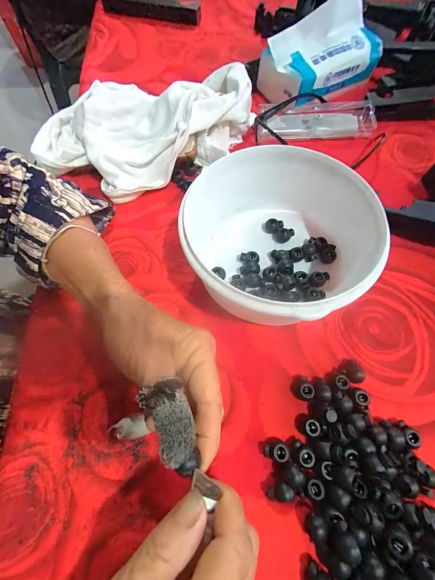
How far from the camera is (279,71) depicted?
0.35m

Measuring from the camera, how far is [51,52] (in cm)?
74.3

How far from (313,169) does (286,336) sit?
16.1 cm

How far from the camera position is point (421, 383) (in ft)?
0.71

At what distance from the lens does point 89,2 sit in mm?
594

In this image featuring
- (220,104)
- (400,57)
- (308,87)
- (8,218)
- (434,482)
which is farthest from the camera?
(400,57)

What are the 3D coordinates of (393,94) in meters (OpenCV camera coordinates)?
(0.249, -0.275, 0.350)

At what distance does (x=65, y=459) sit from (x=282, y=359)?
0.19 meters

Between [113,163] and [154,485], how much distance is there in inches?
12.48

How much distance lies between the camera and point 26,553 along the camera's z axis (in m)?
0.16

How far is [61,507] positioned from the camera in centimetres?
17.8

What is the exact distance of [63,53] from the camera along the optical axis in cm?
73.1

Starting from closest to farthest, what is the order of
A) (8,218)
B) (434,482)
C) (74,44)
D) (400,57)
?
(434,482), (8,218), (400,57), (74,44)

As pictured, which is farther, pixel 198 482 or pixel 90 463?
pixel 90 463

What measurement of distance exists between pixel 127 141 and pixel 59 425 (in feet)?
1.02

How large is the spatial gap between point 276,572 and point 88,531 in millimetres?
130

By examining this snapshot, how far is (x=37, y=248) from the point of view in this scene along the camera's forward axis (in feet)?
0.71

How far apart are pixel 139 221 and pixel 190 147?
112 millimetres

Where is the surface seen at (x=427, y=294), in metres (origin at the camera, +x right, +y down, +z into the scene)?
(0.214, 0.005, 0.253)

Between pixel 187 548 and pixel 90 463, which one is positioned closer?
pixel 187 548

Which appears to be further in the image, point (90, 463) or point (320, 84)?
point (320, 84)

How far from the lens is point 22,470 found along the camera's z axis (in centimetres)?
18.0

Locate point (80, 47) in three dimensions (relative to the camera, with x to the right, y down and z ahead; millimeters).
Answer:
(-379, -670, 687)
